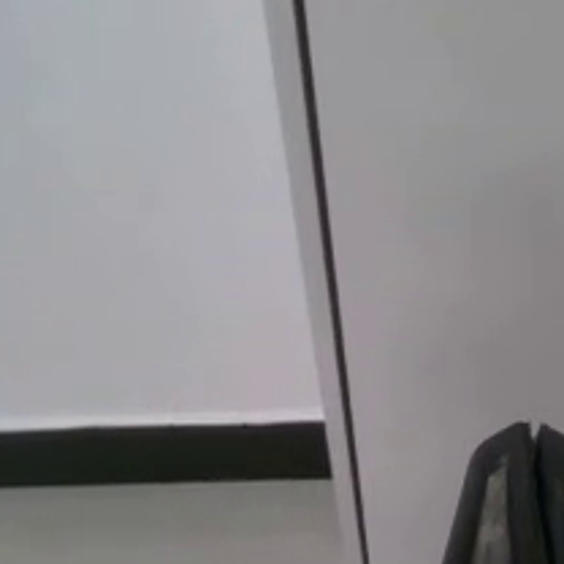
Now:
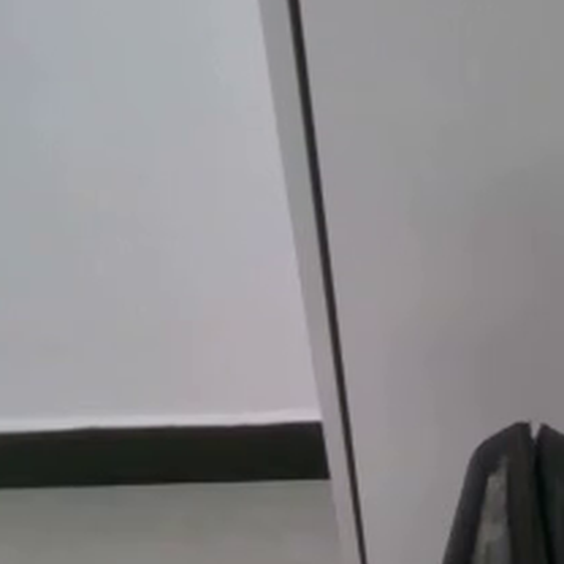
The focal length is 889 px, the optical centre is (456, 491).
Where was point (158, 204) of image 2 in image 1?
[160, 203]
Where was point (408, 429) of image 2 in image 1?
[410, 429]
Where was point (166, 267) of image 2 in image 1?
[168, 266]
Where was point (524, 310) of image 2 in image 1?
[527, 310]
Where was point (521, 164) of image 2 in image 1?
[525, 163]
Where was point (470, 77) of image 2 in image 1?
[474, 75]
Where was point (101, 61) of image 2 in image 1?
[103, 59]
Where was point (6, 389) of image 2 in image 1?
[7, 388]
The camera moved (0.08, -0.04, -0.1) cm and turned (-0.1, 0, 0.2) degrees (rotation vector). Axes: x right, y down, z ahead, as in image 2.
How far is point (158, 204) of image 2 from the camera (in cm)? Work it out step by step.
Match in image 1: (160, 203)
Lens distortion: small
Without the rotation = (160, 203) rotated by (0.1, 0, -0.2) degrees = (159, 202)
Shift in y = 202 - 204 = -2 px, too small to triangulate
Depth ≈ 60.9 cm
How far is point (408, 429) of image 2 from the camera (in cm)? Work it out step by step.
Match in image 1: (410, 429)
Lens distortion: small
Without the rotation = (410, 429) rotated by (0.1, 0, -0.2) degrees = (410, 428)
Shift in x = 410 - 408 = 2 px, too small to triangulate
Depth ≈ 41.3 cm
